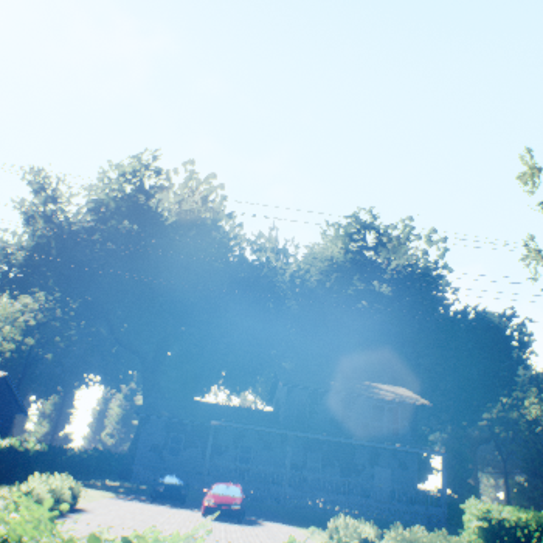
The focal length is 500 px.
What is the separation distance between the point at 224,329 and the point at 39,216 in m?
25.7

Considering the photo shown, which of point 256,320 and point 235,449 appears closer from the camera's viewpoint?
point 235,449

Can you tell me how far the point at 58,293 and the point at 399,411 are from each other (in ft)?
139

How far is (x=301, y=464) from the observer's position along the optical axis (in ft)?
117

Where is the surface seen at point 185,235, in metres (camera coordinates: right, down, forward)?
(-9.33, -3.82, 53.67)

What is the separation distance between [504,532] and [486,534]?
0.98 metres

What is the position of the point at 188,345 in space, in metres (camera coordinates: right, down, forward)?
(-8.69, 7.81, 51.73)

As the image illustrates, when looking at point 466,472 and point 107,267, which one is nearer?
point 107,267

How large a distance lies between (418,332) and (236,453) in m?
31.6

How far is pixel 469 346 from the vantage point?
60.5 metres

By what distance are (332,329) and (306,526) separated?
116ft

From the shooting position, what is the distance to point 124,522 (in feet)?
58.9

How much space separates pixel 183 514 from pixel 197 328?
1263 inches

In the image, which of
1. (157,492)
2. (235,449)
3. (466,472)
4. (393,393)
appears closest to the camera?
(157,492)

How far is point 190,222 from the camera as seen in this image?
179ft

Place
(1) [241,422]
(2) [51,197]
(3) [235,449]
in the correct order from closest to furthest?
(1) [241,422], (3) [235,449], (2) [51,197]

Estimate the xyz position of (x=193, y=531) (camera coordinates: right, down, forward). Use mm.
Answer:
(-365, 1212, 2291)

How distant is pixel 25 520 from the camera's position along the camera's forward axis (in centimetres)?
229

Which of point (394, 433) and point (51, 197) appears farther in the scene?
point (51, 197)

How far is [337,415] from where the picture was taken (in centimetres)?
3711

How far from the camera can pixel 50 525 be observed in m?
2.20

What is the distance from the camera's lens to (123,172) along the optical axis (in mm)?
55072

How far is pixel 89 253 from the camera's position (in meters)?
52.7
